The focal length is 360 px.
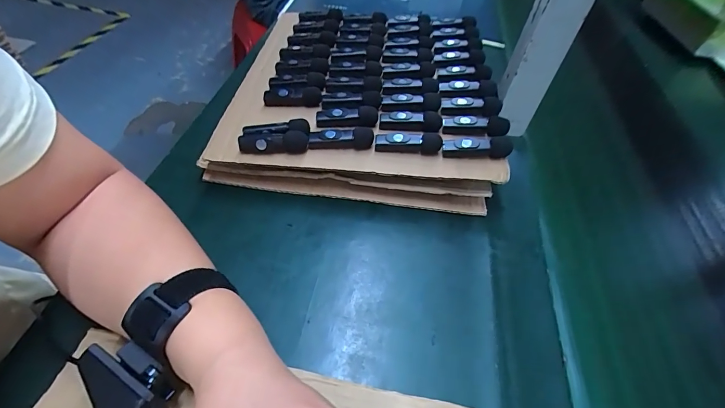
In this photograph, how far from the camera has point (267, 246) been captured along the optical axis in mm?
339

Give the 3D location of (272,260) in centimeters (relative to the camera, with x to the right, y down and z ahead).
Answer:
(-8.1, 5.1, 32.4)

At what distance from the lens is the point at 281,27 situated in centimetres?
51.6

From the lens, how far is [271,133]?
13.75 inches

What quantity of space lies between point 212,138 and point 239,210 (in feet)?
0.255

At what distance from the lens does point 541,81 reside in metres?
0.377

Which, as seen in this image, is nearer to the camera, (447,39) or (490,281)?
(490,281)

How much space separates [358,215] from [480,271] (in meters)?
0.127

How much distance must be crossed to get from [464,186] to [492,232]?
53 mm

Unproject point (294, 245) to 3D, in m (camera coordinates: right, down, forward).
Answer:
(-0.064, 0.039, 0.339)

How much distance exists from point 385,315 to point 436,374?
58mm

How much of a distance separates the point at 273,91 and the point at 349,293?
0.241m

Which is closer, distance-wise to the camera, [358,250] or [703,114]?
[358,250]

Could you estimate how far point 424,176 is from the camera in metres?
0.338

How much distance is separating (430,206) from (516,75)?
16.7 centimetres

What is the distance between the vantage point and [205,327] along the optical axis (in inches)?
8.49

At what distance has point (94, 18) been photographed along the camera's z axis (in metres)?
2.072

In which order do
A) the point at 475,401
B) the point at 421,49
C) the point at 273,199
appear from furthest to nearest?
the point at 421,49
the point at 273,199
the point at 475,401

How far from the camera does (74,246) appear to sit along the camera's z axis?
0.810 ft

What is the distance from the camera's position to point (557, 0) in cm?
32.1

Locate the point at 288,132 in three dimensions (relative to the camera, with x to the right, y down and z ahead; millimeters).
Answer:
(-71, -69, 347)

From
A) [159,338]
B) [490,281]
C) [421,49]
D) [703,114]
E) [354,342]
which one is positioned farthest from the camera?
[703,114]

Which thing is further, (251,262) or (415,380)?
(251,262)
